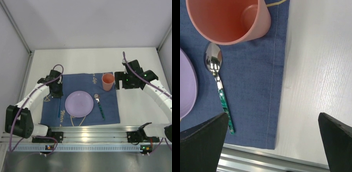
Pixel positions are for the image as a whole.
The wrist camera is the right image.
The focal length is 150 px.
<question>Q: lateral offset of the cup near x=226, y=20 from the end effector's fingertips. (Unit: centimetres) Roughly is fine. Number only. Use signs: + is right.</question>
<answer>-8</answer>
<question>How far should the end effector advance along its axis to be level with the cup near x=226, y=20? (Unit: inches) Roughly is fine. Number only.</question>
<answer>7</answer>
